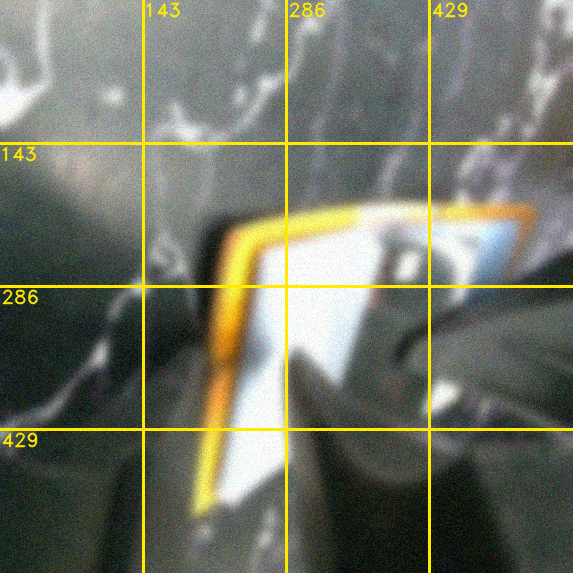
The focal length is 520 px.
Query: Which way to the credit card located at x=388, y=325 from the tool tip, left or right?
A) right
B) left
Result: A)
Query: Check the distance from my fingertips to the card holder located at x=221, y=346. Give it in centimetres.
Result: 0.6 cm
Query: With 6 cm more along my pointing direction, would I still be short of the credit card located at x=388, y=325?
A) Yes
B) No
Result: B)
